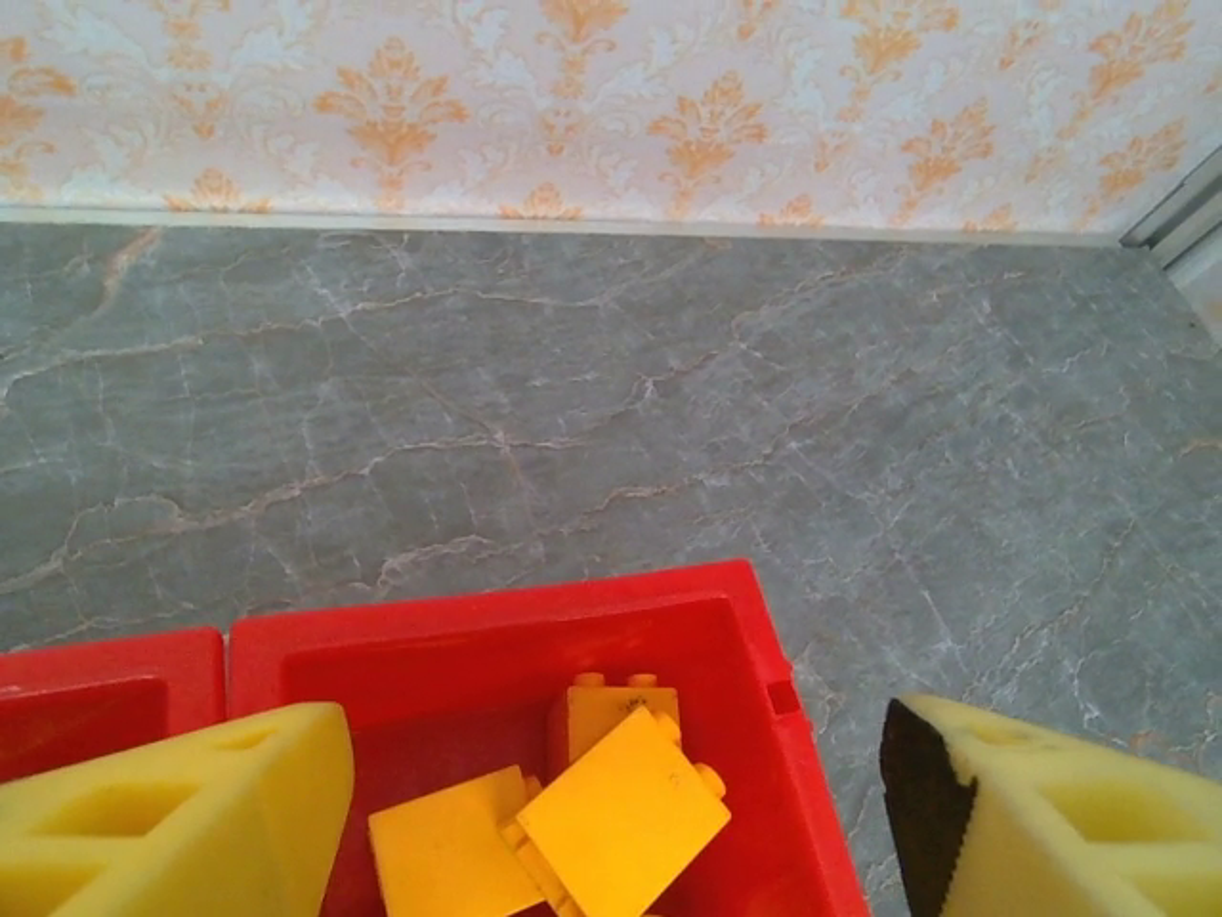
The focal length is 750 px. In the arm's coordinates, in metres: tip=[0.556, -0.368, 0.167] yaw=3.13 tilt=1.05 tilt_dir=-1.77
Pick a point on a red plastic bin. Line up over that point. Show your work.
Red plastic bin: at (447, 682)
Where the gripper would land: (484, 834)
Gap right in the image ≈ -0.013 m
Gap up in the image ≈ 0.032 m
Image right, in the arm's axes = (cos(yaw), sin(yaw)) = (cos(3.13), sin(3.13)) = (-1.000, 0.012)
Image up, in the arm's axes = (-sin(yaw), cos(yaw)) = (-0.012, -1.000)
Move = gap right × image right + gap up × image up = -0.013 × (-1.000, 0.012) + 0.032 × (-0.012, -1.000) = (0.013, -0.032) m
New position = tip + move = (0.556, -0.368) + (0.013, -0.032) = (0.569, -0.400) m
Distance to move = √(0.013² + (-0.032)²) = 0.035 m
Lined up already (within 0.02 m)? 0.035 ≥ 0.02, so no
